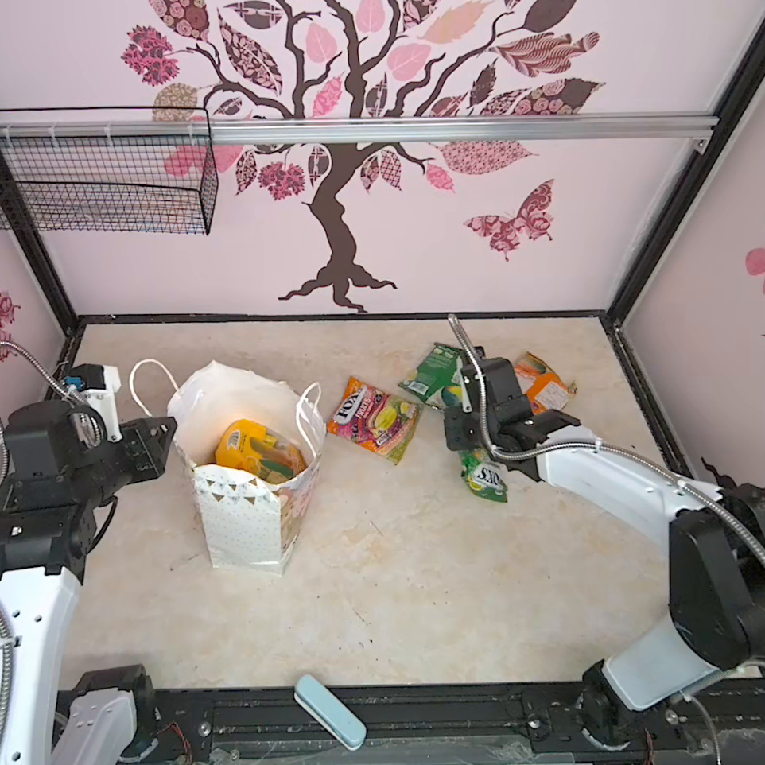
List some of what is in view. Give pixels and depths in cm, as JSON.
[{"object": "black wire basket", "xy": [157, 165], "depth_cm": 95.6}]
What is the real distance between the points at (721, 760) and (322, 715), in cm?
50.4
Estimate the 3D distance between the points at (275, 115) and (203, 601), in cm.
77.2
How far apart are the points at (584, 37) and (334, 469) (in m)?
0.78
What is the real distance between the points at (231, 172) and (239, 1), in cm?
27.4
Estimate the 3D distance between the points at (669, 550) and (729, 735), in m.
0.48
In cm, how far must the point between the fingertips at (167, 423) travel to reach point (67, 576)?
27.5
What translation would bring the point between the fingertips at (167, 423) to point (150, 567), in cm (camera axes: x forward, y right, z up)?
15.6, -6.7, -24.0
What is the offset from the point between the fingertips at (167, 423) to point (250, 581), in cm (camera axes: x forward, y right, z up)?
13.5, 9.2, -25.4
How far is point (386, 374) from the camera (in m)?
1.14
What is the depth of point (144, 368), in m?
0.69
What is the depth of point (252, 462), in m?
0.87
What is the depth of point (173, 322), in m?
1.25
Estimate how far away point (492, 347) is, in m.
1.20
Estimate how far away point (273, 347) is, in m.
1.19
